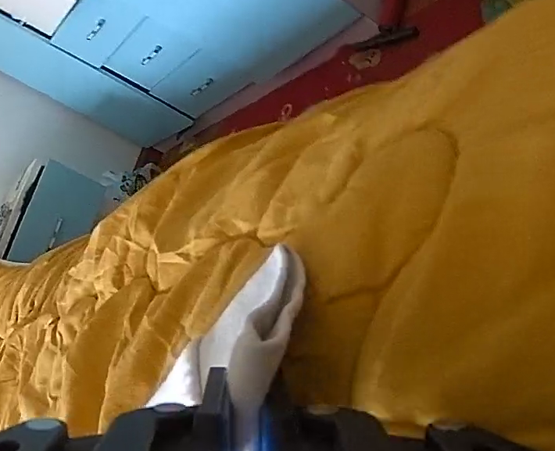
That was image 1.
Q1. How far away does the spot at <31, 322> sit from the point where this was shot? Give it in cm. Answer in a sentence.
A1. The depth is 62 centimetres.

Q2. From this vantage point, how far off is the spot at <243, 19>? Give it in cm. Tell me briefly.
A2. Looks like 135 centimetres.

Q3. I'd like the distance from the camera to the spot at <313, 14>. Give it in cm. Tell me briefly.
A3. Looks like 129 centimetres.

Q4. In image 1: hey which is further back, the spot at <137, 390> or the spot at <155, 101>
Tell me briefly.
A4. Probably the spot at <155, 101>.

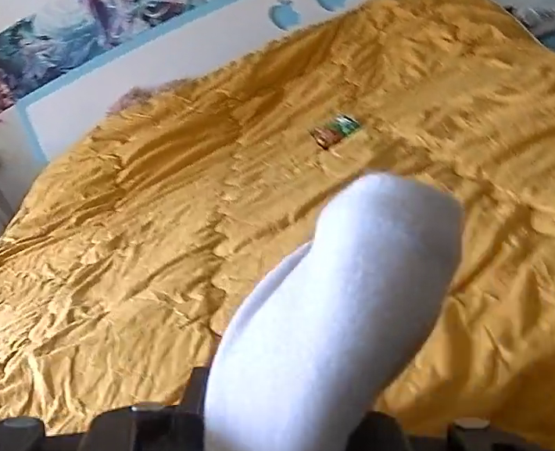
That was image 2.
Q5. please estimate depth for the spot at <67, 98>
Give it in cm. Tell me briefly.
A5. Close to 201 centimetres.

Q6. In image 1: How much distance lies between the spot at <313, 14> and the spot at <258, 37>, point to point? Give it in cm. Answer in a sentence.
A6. They're about 17 centimetres apart.

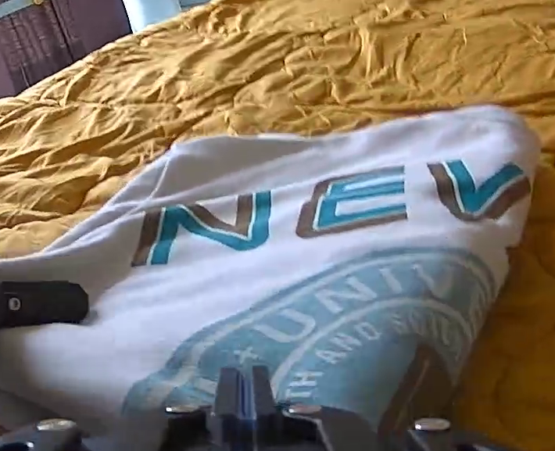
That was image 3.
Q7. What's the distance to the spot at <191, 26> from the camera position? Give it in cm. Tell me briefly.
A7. About 101 centimetres.

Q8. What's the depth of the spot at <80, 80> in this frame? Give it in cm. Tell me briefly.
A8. Looks like 79 centimetres.

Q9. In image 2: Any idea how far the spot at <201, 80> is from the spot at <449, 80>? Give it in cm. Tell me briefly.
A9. Best guess: 81 centimetres.

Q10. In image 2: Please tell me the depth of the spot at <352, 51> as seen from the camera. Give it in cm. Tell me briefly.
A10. Approximately 163 centimetres.

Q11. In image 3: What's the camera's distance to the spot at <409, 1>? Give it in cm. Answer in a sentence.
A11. It's roughly 90 centimetres from the lens.

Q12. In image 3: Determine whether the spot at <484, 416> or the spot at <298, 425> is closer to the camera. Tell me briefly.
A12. The spot at <298, 425>, I think.

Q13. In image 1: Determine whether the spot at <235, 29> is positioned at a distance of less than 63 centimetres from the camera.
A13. no

